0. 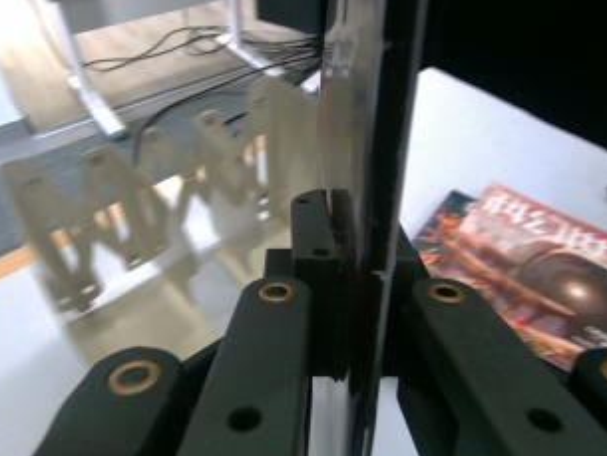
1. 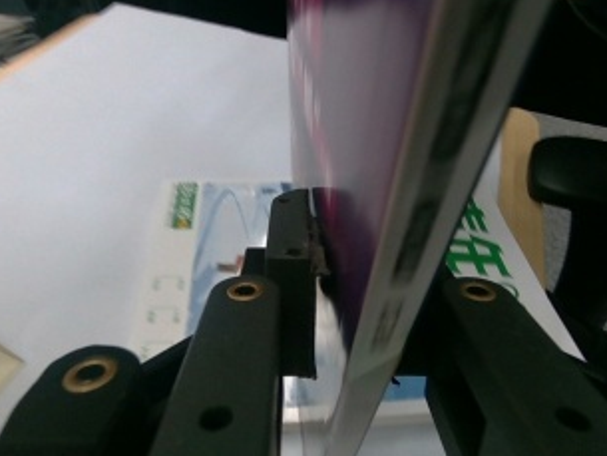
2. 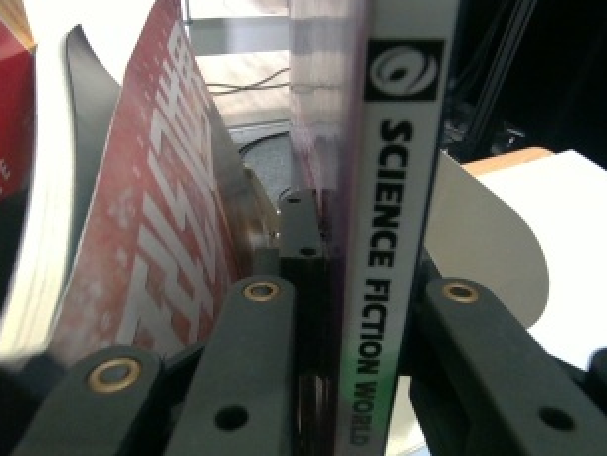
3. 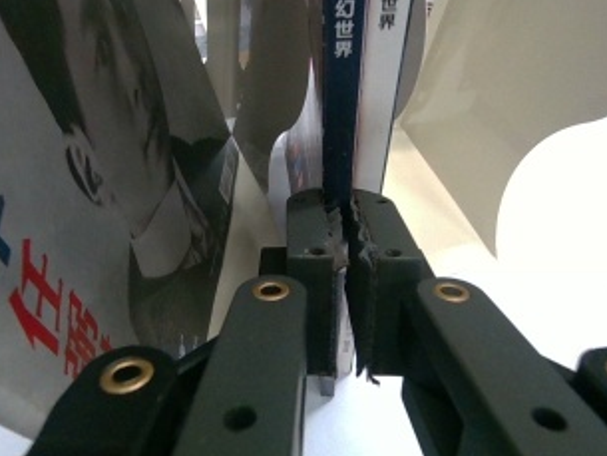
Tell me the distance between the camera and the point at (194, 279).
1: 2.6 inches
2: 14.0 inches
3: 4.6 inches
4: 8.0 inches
4
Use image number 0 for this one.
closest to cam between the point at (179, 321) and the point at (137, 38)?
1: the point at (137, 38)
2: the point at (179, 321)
2
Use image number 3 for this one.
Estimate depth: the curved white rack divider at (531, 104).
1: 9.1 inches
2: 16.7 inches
1
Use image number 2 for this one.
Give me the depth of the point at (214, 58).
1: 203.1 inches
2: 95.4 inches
2
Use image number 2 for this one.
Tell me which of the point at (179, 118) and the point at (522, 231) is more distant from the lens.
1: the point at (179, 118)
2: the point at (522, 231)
2
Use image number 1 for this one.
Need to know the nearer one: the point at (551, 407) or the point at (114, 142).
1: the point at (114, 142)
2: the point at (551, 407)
2
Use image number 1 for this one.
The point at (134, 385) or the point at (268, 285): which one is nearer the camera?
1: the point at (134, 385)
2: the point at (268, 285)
1
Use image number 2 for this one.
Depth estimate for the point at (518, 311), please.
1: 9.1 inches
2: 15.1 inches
1
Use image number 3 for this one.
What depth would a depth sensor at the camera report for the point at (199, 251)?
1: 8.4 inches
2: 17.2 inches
1
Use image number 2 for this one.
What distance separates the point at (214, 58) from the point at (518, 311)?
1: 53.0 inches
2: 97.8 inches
2
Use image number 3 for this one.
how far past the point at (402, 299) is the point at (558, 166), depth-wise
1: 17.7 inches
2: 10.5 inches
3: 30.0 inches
2
